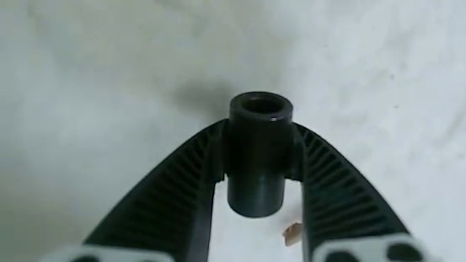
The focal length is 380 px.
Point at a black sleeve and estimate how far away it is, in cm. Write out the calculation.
Pixel: (259, 167)
Endpoints: (262, 92), (262, 216)
Apparent span = 216 - 92 = 124 px
Physical span ≈ 4.1 cm
Distance from the camera = focal length * physical span / apparent span = 380 * 4.1 / 124 = 12.6 cm
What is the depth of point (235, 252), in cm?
15.8
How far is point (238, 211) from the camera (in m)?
0.126
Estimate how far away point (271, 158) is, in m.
0.117
